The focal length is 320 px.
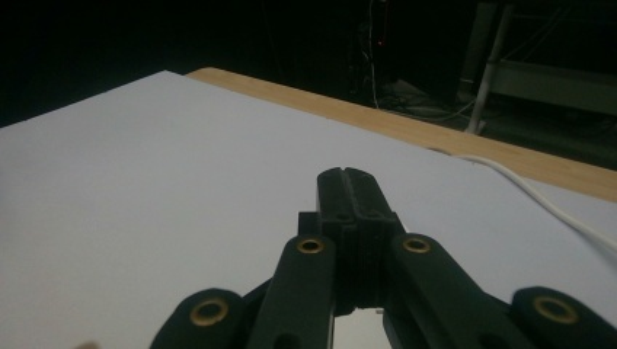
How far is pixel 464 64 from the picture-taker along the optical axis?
5.657ft

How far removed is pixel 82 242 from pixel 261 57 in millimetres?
1368

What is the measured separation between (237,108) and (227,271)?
31.1 centimetres

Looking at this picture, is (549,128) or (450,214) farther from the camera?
(549,128)

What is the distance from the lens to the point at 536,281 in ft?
0.792

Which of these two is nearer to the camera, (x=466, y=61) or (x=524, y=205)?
(x=524, y=205)

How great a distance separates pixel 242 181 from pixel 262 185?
0.083 feet

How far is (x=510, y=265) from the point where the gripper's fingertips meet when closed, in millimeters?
219

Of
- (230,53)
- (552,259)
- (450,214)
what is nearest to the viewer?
(552,259)

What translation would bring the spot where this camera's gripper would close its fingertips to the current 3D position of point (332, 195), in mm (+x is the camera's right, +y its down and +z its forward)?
(-2, 0, -23)

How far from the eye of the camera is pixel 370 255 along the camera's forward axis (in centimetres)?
7.7

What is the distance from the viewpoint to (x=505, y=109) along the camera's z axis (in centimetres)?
174.7

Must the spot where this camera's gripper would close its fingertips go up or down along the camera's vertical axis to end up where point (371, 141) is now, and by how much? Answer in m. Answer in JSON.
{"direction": "up", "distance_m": 0.049}

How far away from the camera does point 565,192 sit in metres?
0.317

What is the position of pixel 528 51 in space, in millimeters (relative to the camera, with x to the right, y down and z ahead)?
(1113, -619, 1581)

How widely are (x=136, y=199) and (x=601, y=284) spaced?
1.370ft

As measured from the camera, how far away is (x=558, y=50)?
1.524 metres

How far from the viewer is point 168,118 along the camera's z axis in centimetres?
48.4

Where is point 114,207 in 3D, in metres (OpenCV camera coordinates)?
(-0.200, 0.034, 0.324)

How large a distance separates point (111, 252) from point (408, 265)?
0.957ft

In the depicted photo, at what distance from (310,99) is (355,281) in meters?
0.505

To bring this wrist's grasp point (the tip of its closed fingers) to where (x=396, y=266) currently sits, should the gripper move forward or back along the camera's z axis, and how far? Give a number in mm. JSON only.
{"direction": "back", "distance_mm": 46}

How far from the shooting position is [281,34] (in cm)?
153.8

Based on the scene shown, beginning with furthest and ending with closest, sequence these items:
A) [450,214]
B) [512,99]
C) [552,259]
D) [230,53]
[512,99], [230,53], [450,214], [552,259]

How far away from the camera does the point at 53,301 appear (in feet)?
0.786

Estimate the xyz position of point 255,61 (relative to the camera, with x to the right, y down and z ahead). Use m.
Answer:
(-0.248, -0.530, 1.487)

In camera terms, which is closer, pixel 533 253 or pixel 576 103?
pixel 533 253
